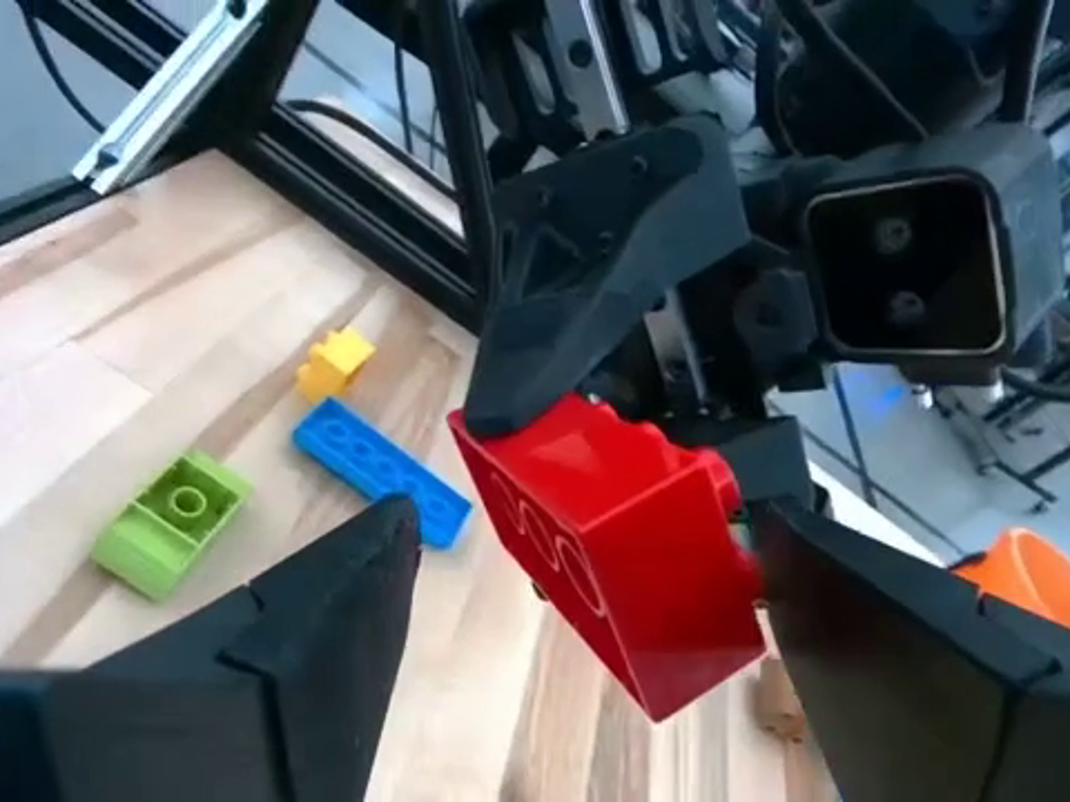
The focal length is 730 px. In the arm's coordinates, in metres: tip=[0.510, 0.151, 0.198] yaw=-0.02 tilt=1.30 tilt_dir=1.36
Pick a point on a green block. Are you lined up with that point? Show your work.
Green block: pixel (159, 535)
Where the gripper would land if lowered vertically: (589, 527)
Error right in the image ≈ -0.053 m
Error up in the image ≈ 0.106 m
Image right, in the arm's axes = (cos(yaw), sin(yaw)) = (cos(-0.02), sin(-0.02)) = (1.000, -0.020)
Image up, in the arm's axes = (-sin(yaw), cos(yaw)) = (0.020, 1.000)
Move = error right × image right + error up × image up = -0.053 × (1.000, -0.020) + 0.106 × (0.020, 1.000) = (-0.051, 0.107) m
New position = tip + move = (0.510, 0.151) + (-0.051, 0.107) = (0.459, 0.258) m
Distance to move = √((-0.051)² + 0.107²) = 0.119 m
Lined up (within 0.02 m)? 0.119 ≥ 0.02, so no
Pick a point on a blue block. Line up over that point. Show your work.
Blue block: pixel (333, 435)
Where the gripper would land if lowered vertically: (589, 527)
Error right in the image ≈ 0.000 m
Error up in the image ≈ 0.196 m
Image right, in the arm's axes = (cos(yaw), sin(yaw)) = (cos(-0.02), sin(-0.02)) = (1.000, -0.020)
Image up, in the arm's axes = (-sin(yaw), cos(yaw)) = (0.020, 1.000)
Move = error right × image right + error up × image up = 0.000 × (1.000, -0.020) + 0.196 × (0.020, 1.000) = (0.004, 0.196) m
New position = tip + move = (0.510, 0.151) + (0.004, 0.196) = (0.514, 0.347) m
Distance to move = √(0.004² + 0.196²) = 0.196 m
Lined up already (within 0.02 m)? 0.196 ≥ 0.02, so no
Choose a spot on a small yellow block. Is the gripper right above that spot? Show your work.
Small yellow block: pixel (337, 355)
Where the gripper would land if lowered vertically: (589, 527)
Error right in the image ≈ -0.014 m
Error up in the image ≈ 0.234 m
Image right, in the arm's axes = (cos(yaw), sin(yaw)) = (cos(-0.02), sin(-0.02)) = (1.000, -0.020)
Image up, in the arm's axes = (-sin(yaw), cos(yaw)) = (0.020, 1.000)
Move = error right × image right + error up × image up = -0.014 × (1.000, -0.020) + 0.234 × (0.020, 1.000) = (-0.009, 0.234) m
New position = tip + move = (0.510, 0.151) + (-0.009, 0.234) = (0.501, 0.385) m
Distance to move = √((-0.009)² + 0.234²) = 0.234 m
Lined up (within 0.02 m)? 0.234 ≥ 0.02, so no
